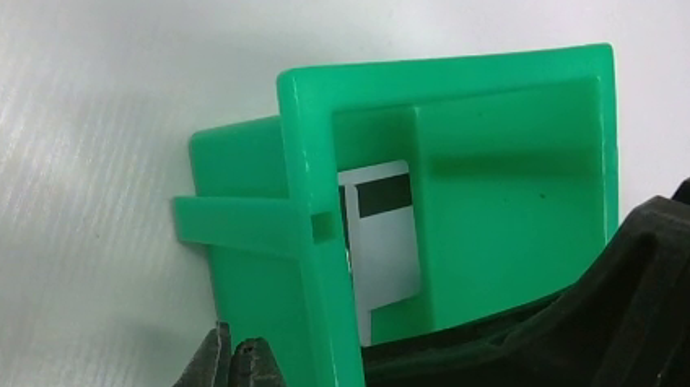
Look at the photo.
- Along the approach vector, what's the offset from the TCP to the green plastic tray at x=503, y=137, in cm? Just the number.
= 9.8
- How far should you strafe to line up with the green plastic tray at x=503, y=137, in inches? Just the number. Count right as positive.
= +3.5
